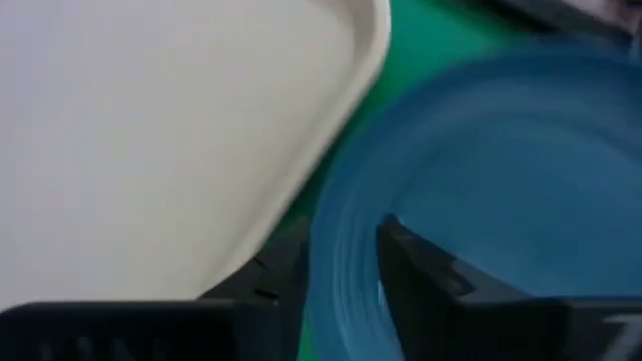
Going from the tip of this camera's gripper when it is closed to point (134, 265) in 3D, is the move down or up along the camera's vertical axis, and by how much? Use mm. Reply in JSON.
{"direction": "down", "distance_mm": 38}

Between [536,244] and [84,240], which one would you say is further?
[84,240]

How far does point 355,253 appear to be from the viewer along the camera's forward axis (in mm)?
195

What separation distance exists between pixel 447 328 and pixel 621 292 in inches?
7.24

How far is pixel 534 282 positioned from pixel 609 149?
0.088 metres

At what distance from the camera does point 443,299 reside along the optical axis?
0.062 metres

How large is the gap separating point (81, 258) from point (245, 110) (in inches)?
5.94

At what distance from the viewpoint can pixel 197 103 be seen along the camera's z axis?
22.2 cm

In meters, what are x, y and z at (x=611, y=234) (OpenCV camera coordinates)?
(0.163, 0.030, 0.180)

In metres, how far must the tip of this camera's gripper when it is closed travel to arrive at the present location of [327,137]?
0.086

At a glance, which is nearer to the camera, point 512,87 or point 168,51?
point 512,87

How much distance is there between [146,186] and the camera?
0.721 feet

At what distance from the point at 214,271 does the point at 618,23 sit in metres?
0.280

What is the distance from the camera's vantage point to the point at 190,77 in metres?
0.225

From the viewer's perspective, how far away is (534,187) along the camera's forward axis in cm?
18.9

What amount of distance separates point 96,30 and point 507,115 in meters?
0.292

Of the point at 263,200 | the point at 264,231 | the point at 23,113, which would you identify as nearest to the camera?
the point at 264,231

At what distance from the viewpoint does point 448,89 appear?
0.200 m

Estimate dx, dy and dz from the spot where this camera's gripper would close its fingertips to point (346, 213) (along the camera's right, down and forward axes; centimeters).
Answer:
(0.6, 0.2, 9.0)

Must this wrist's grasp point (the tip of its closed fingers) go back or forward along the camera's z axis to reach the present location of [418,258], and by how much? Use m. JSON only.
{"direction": "back", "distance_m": 0.034}

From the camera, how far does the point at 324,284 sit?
0.194m

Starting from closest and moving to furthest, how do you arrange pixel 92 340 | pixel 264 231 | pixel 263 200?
1. pixel 92 340
2. pixel 264 231
3. pixel 263 200

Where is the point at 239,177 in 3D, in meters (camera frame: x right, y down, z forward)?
(-0.052, -0.001, 0.213)

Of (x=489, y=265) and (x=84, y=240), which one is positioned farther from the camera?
(x=84, y=240)

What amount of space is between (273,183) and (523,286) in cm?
15.8

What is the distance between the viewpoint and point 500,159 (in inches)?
7.61

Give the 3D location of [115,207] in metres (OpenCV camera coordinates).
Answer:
(-0.140, 0.019, 0.222)
